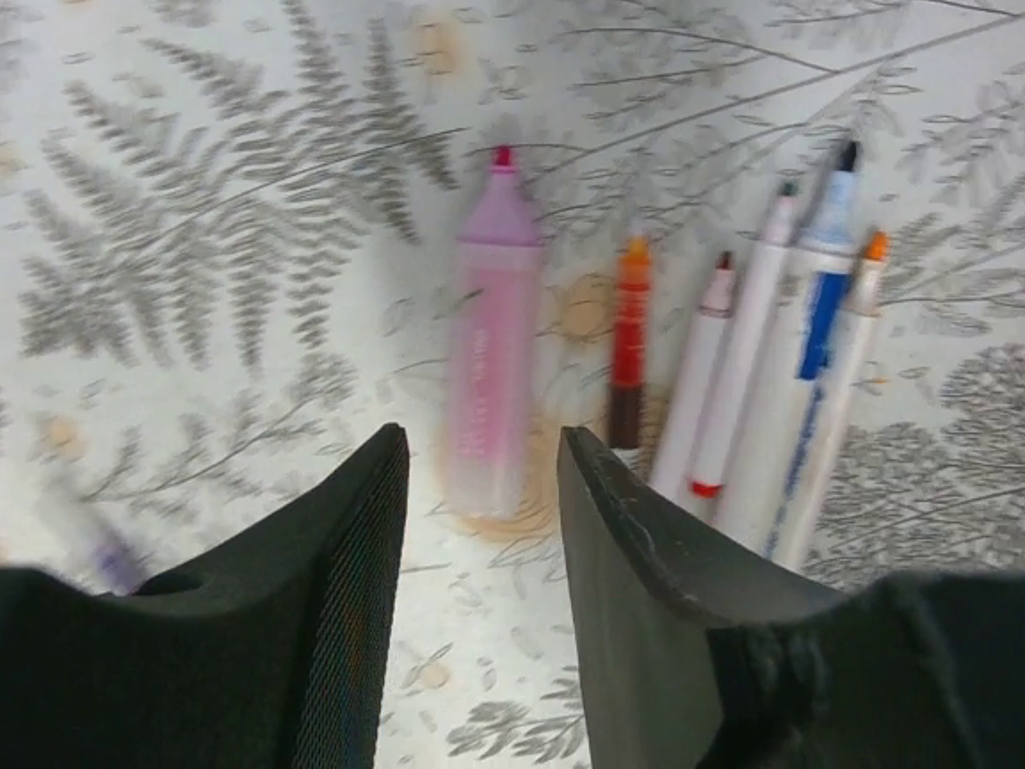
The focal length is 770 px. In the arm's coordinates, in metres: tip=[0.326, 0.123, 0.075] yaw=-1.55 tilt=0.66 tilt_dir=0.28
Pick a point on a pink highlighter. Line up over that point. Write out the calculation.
Pink highlighter: pixel (488, 364)
Going straight down, the gripper lands at: (529, 368)
Error right in the picture ≈ -0.011 m
Error up in the picture ≈ 0.001 m
Picture right, in the arm's axes = (cos(yaw), sin(yaw)) = (cos(-1.55), sin(-1.55)) = (0.021, -1.000)
Picture up, in the arm's axes = (-sin(yaw), cos(yaw)) = (1.000, 0.021)
Move = error right × picture right + error up × picture up = -0.011 × (0.021, -1.000) + 0.001 × (1.000, 0.021) = (0.001, 0.011) m
New position = tip + move = (0.326, 0.123) + (0.001, 0.011) = (0.327, 0.134) m
Length of the move = √(0.001² + 0.011²) = 0.011 m
Lined up to begin with (within 0.02 m)? 0.011 < 0.02, so yes
